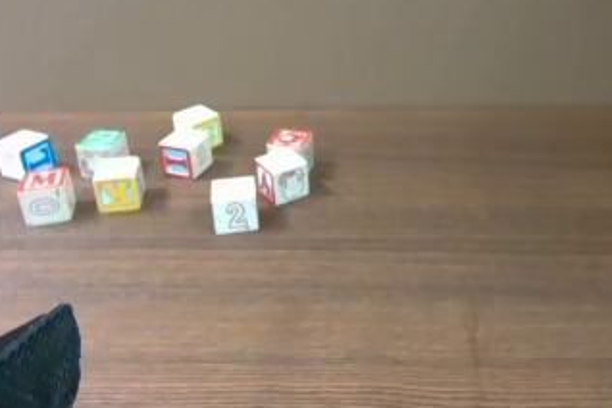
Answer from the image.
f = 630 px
[request] Gust hitting the pale soccer-ball cube at (47, 185) on its outward-facing side: would it move right or left in the photo? Return JSON.
[reply] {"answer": "right"}
[request] In the picture, is moving to the pale soccer-ball cube at (47, 185) from the centre a move towards or away from the left edge? Return JSON.
[reply] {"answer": "towards"}
[request] To get the yellow-faced cube at (120, 170) more centred, should the arm rotate the camera a bit left? Return JSON.
[reply] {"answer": "yes"}
